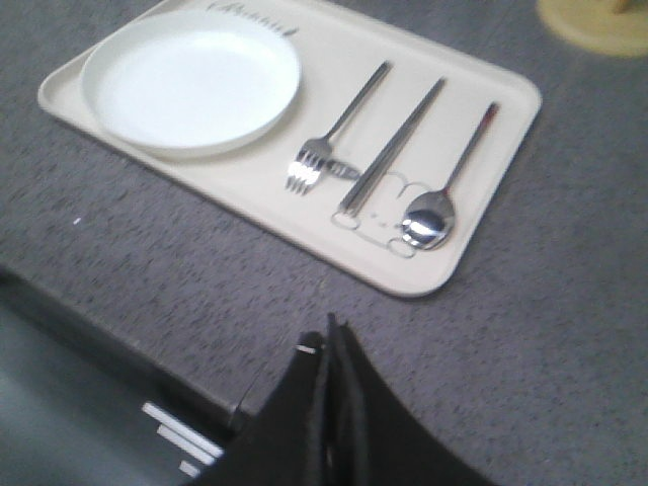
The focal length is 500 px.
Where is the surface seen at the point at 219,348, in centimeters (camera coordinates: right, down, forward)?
(-6.3, 7.3, 30.9)

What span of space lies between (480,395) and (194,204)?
0.236 metres

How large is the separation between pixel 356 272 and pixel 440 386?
8.8 centimetres

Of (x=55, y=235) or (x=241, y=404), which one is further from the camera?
(x=55, y=235)

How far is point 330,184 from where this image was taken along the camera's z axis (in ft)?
1.284

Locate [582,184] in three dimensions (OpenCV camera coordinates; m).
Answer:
(0.211, -0.037, 0.405)

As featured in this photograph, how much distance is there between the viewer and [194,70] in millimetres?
459

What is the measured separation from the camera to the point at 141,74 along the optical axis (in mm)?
452

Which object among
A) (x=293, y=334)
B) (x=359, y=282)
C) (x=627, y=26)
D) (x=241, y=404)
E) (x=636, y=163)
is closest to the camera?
(x=241, y=404)

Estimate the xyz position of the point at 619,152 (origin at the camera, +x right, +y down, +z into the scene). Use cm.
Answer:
(25.5, -6.7, 43.0)

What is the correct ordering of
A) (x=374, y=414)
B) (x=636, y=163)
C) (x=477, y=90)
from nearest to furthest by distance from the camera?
(x=374, y=414) < (x=636, y=163) < (x=477, y=90)

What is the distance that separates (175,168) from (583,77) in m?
0.395

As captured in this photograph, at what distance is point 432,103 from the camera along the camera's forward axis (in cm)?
45.3

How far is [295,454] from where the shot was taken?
67mm

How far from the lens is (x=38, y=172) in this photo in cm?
38.5

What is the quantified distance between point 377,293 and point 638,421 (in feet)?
0.558

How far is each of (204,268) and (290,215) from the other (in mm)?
74

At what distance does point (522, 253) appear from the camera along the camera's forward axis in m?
0.363

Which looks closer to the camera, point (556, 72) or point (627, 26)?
point (556, 72)

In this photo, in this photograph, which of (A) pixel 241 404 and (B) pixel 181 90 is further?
(B) pixel 181 90

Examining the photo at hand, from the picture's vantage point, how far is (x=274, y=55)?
18.23 inches

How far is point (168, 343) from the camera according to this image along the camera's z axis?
0.309 metres

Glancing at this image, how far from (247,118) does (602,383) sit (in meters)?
0.322
